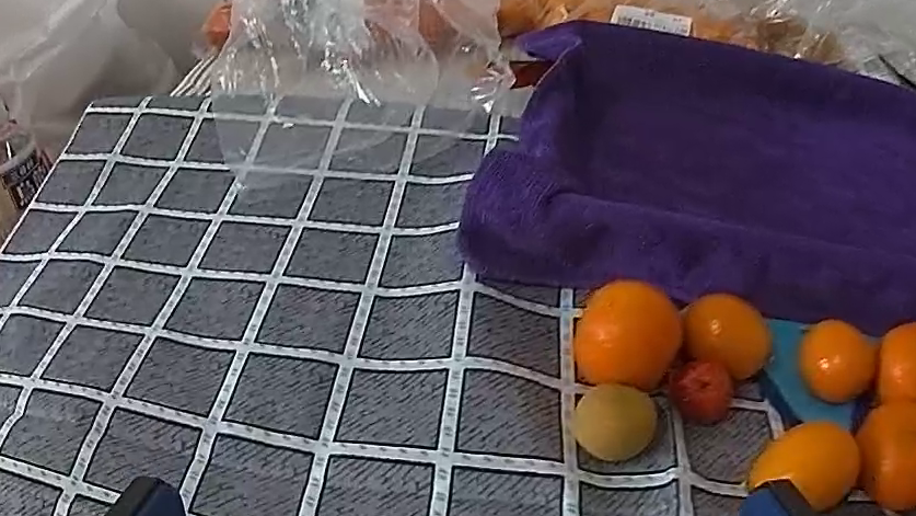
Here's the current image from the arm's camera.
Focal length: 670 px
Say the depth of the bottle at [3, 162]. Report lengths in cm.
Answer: 37.2 cm
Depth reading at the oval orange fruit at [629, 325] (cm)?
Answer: 22.6 cm
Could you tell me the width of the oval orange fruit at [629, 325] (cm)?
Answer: 3.8 cm
